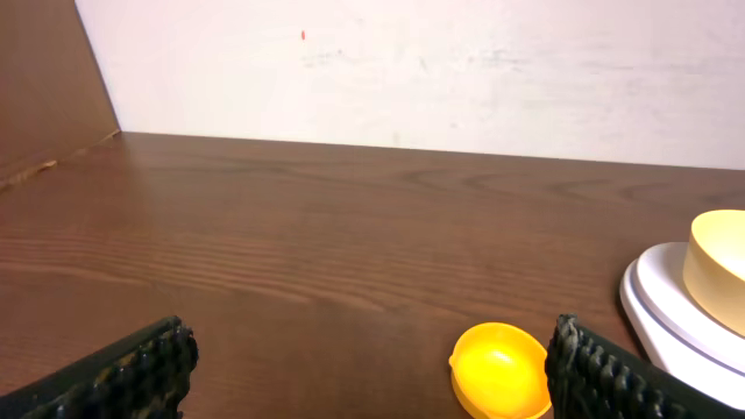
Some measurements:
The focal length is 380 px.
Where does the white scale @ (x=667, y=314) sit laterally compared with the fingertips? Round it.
21cm right

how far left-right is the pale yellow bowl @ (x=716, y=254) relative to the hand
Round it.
23cm right

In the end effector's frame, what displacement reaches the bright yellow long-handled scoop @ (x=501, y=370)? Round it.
9cm right; 15cm down; 12cm forward

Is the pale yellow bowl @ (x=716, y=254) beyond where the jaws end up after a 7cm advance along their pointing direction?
Yes

